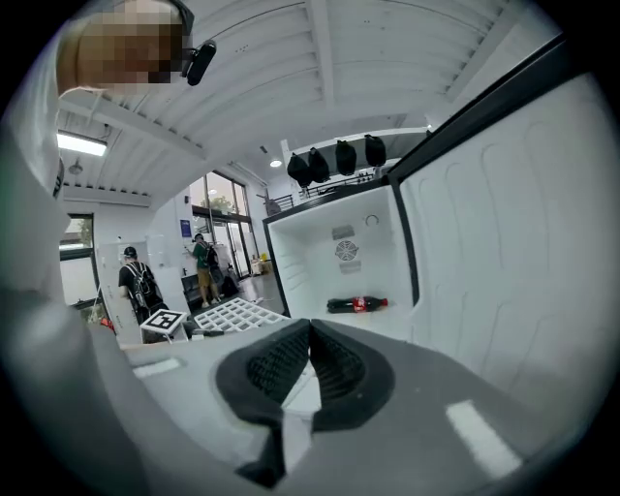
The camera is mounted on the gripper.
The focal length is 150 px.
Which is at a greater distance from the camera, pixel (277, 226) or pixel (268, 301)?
pixel (268, 301)
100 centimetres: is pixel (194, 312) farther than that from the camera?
yes
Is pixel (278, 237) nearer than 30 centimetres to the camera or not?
no
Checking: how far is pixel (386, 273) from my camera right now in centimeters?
52.3
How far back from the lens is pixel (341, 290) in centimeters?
60.7
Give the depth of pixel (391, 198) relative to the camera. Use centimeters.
30.7
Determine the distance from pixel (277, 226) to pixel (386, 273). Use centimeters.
44.2
